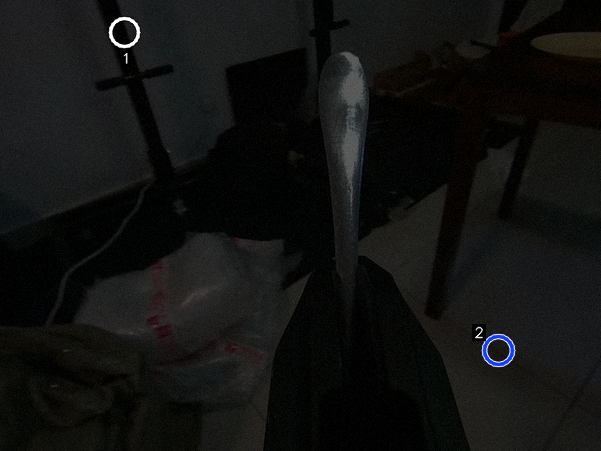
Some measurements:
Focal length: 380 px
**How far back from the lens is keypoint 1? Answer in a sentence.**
Keypoint 1 is at a depth of 47.2 inches.

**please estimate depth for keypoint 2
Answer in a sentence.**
The z-distance from the camera to keypoint 2 is 36.4 inches.

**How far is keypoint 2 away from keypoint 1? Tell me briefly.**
Straight-line distance, keypoint 2 to keypoint 1: 54.6 inches.

